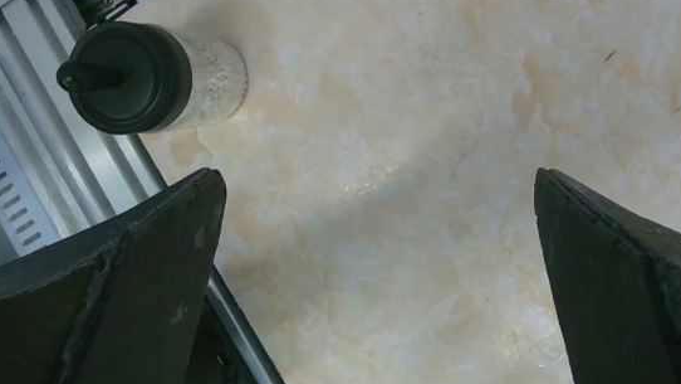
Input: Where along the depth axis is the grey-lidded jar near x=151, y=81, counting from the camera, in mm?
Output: 285 millimetres.
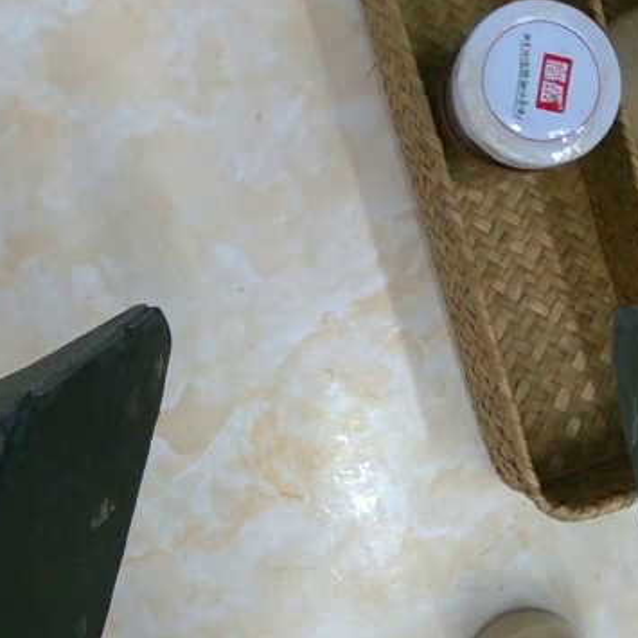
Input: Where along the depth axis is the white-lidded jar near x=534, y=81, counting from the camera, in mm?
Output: 281 millimetres.
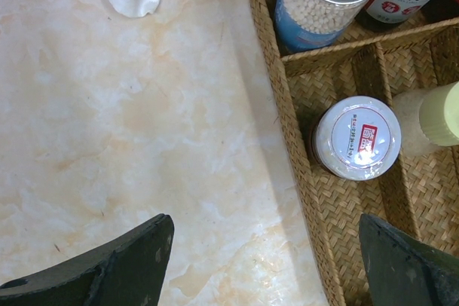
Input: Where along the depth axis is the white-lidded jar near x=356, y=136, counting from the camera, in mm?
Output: 235 millimetres.
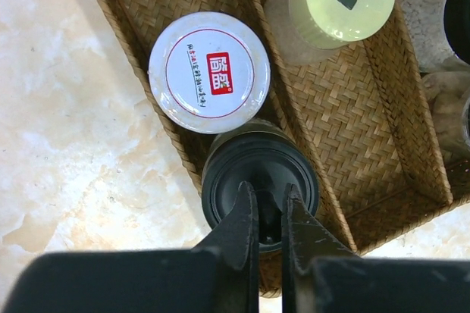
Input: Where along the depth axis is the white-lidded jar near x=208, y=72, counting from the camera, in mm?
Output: 166 millimetres.
